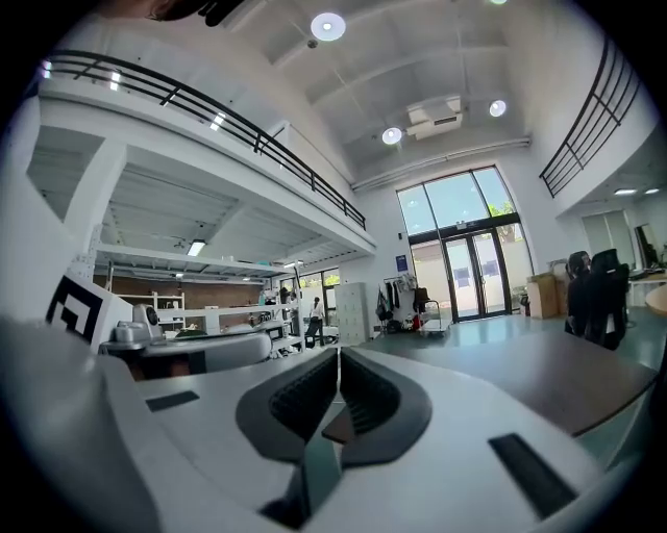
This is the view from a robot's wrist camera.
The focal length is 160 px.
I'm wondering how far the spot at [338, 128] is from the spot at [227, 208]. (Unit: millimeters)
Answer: About 3932 millimeters.
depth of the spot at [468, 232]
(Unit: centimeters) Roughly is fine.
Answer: About 369 centimeters.
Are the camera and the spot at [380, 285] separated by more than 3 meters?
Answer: Yes.
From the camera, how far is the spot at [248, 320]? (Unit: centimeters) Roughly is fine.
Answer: About 616 centimeters.
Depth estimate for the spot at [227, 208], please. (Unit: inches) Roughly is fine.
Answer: About 80 inches.
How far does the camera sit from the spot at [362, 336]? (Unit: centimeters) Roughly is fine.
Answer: About 436 centimeters.
